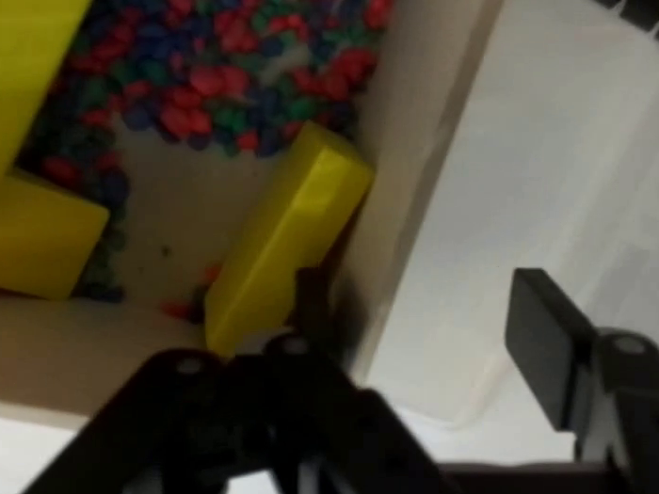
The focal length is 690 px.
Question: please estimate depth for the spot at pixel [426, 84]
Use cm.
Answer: 14.8 cm

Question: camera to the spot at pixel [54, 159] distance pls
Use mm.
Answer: 180 mm

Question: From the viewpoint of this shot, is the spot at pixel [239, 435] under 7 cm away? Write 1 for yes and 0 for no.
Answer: 0

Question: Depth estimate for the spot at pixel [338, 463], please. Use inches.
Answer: 3.5 in

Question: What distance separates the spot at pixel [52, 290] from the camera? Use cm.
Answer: 18.4 cm

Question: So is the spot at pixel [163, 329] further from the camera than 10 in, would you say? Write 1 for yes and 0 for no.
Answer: 0

